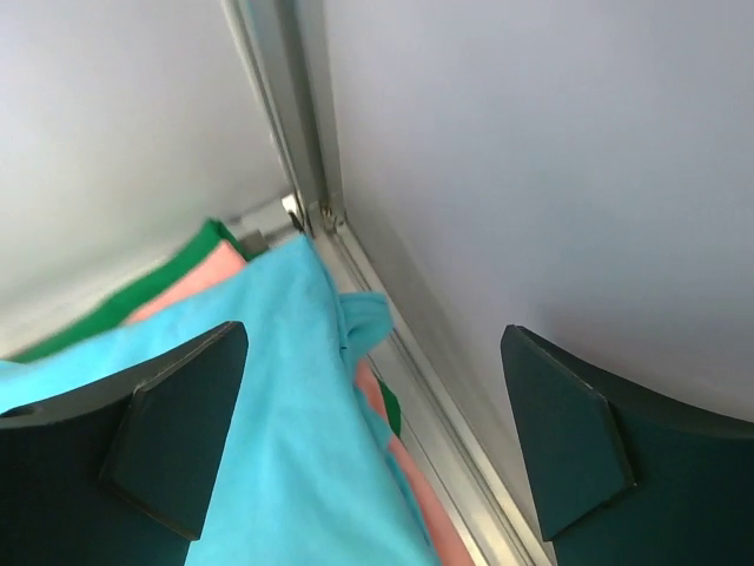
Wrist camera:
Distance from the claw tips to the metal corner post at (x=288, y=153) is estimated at 15 centimetres.
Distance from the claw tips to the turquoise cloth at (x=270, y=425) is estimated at 10 centimetres.
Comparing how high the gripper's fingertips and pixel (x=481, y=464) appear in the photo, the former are higher.
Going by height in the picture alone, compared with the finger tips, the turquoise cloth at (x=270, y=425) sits lower.
